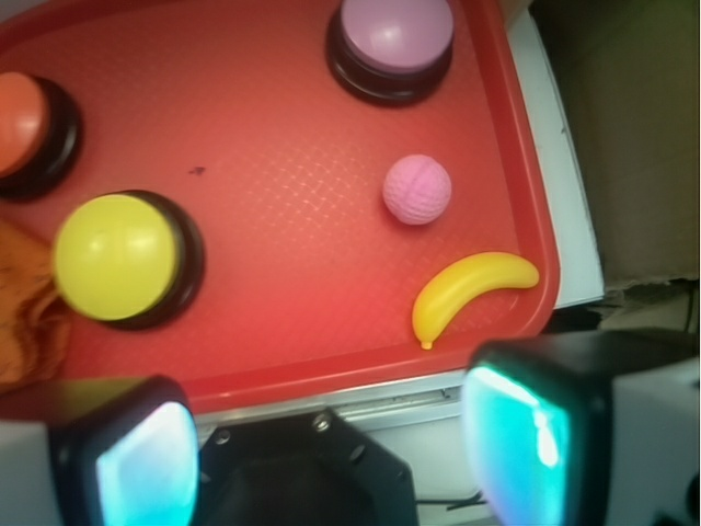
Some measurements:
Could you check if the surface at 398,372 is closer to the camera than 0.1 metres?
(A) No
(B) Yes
A
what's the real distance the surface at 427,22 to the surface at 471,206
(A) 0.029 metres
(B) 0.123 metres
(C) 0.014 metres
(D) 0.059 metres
B
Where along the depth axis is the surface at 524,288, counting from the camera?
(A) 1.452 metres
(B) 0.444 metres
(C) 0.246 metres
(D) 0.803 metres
C
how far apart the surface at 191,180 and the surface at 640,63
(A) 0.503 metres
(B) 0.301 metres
B
